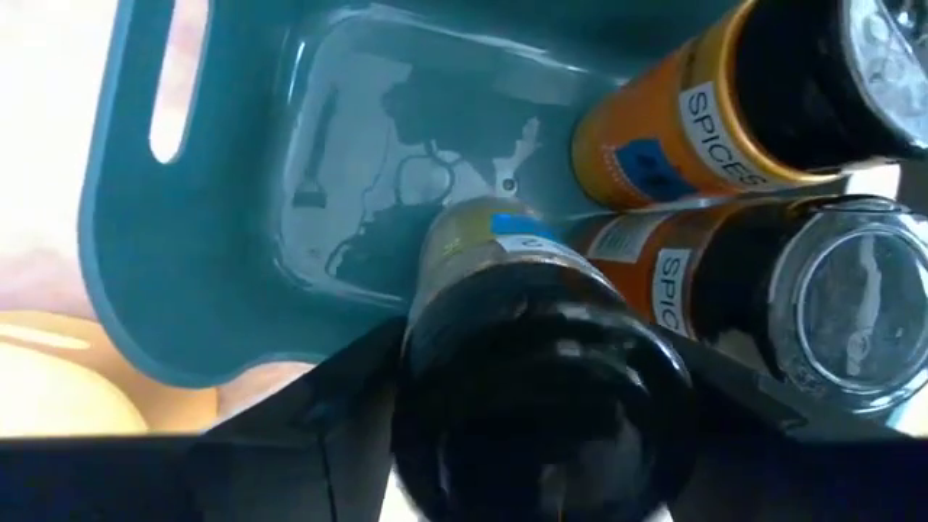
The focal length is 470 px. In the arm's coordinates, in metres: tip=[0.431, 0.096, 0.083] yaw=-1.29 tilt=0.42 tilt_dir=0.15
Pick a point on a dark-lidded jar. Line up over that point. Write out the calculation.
Dark-lidded jar: at (543, 415)
Spot straight below the gripper: (509, 343)
Gap right in the image ≈ -0.002 m
Gap up in the image ≈ -0.005 m
Image right, in the arm's axes = (cos(yaw), sin(yaw)) = (cos(-1.29), sin(-1.29)) = (0.277, -0.961)
Image up, in the arm's axes = (-sin(yaw), cos(yaw)) = (0.961, 0.277)
Move = gap right × image right + gap up × image up = -0.002 × (0.277, -0.961) + (-0.005) × (0.961, 0.277) = (-0.005, 0.001) m
New position = tip + move = (0.431, 0.096) + (-0.005, 0.001) = (0.426, 0.097) m
Distance to move = √((-0.005)² + 0.001²) = 0.005 m
Lined up already (within 0.02 m)? 0.005 < 0.02, so yes
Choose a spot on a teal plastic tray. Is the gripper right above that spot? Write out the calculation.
Teal plastic tray: at (392, 108)
Spot straight below the gripper: (509, 343)
Gap right in the image ≈ -0.034 m
Gap up in the image ≈ 0.082 m
Image right, in the arm's axes = (cos(yaw), sin(yaw)) = (cos(-1.29), sin(-1.29)) = (0.277, -0.961)
Image up, in the arm's axes = (-sin(yaw), cos(yaw)) = (0.961, 0.277)
Move = gap right × image right + gap up × image up = -0.034 × (0.277, -0.961) + 0.082 × (0.961, 0.277) = (0.069, 0.055) m
New position = tip + move = (0.431, 0.096) + (0.069, 0.055) = (0.500, 0.151) m
Distance to move = √(0.069² + 0.055²) = 0.088 m
Lined up (within 0.02 m)? 0.088 ≥ 0.02, so no
